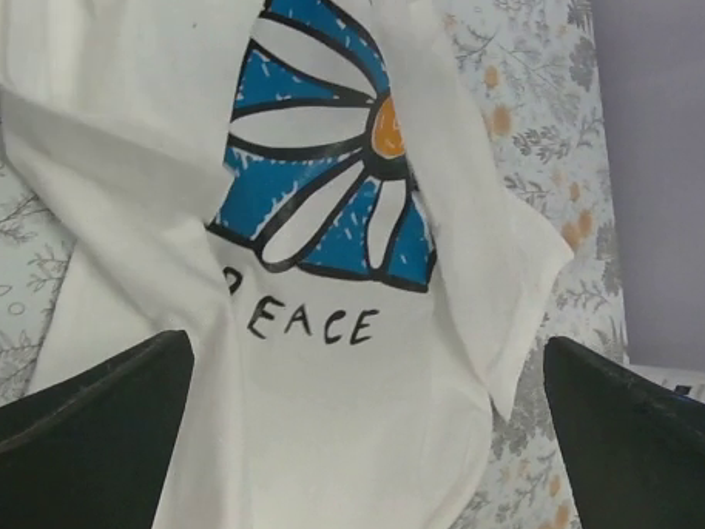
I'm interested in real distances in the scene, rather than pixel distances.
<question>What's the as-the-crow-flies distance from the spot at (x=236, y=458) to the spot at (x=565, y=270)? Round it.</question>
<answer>0.40 m</answer>
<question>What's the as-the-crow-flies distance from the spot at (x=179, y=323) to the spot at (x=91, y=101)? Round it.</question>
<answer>0.12 m</answer>
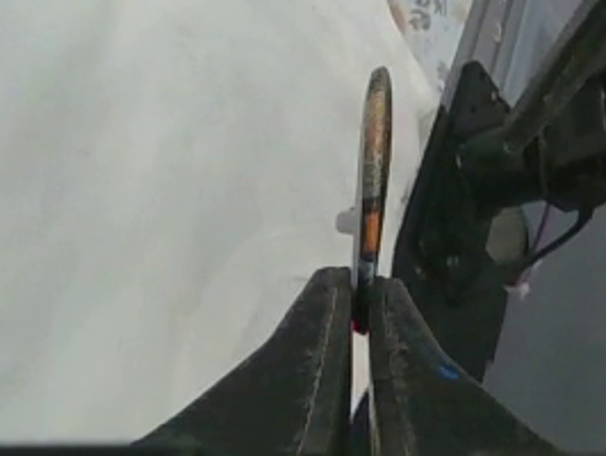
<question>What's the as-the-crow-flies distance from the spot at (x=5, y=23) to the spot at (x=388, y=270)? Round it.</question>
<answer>0.27 m</answer>
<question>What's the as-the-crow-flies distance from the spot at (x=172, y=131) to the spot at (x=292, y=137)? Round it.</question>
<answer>0.09 m</answer>
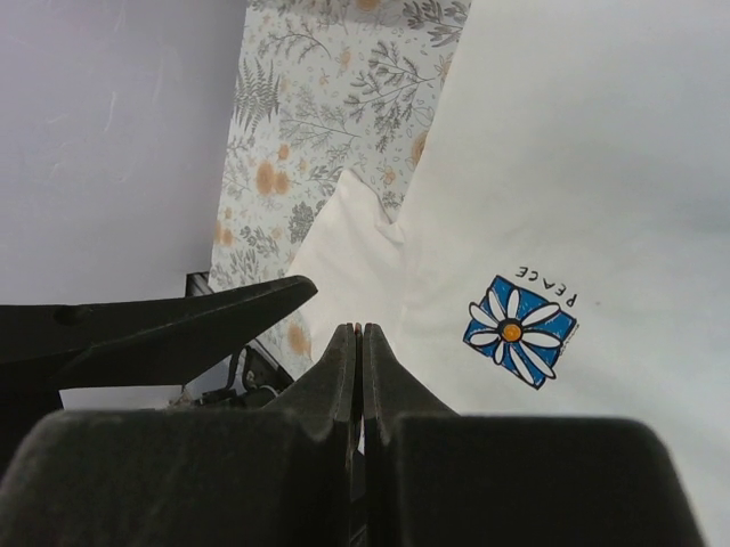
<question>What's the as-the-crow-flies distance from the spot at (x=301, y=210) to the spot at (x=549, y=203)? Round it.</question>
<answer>0.31 m</answer>
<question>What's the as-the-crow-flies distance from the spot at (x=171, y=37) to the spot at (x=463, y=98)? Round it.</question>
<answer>0.46 m</answer>
